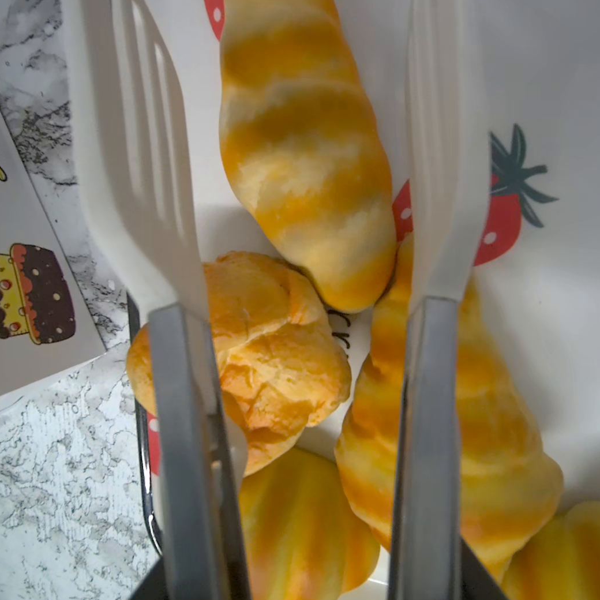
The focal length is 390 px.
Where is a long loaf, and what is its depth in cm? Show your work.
Position in the image: (300, 150)
Edge pixels: (222, 162), (375, 118)
Size in the image = √((375 - 222)² + (162 - 118)²) = 159 px
Actual size ≈ 5.9 cm
Depth = focal length · actual size / size in the image = 390 · 5.9 / 159 = 14.5 cm
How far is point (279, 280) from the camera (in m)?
0.151
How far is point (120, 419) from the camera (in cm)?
22.9
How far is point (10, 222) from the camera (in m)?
0.196
